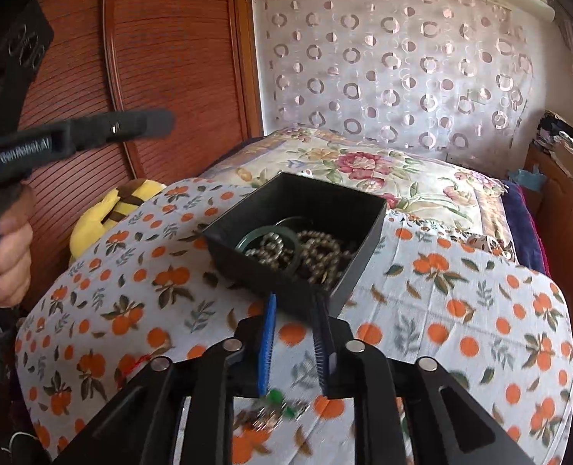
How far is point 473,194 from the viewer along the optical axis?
0.80 m

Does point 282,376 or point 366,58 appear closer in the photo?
point 282,376

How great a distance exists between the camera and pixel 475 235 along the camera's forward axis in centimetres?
58.4

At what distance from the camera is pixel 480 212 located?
70.2cm

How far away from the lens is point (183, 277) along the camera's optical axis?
0.24m

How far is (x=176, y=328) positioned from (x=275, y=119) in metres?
2.31

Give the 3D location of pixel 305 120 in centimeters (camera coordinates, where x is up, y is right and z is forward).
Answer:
(104.4, 17.5, 203.9)

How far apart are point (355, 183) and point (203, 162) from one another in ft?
2.38

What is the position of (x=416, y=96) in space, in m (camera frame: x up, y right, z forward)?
(1.081, 1.004, 1.431)

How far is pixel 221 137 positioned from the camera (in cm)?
114.4

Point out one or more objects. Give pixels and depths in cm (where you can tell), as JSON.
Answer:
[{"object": "orange-print cloth", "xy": [468, 329], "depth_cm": 15.3}, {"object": "pearl necklace", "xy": [271, 248]}, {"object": "black open box", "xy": [356, 252]}]

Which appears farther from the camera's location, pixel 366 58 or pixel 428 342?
pixel 366 58

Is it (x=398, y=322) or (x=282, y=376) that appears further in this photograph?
(x=398, y=322)

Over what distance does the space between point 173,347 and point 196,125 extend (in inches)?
41.47

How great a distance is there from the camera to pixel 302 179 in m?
0.26

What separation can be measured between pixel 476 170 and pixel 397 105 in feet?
2.85

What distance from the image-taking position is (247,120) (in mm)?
1271

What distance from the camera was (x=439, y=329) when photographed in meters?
0.16
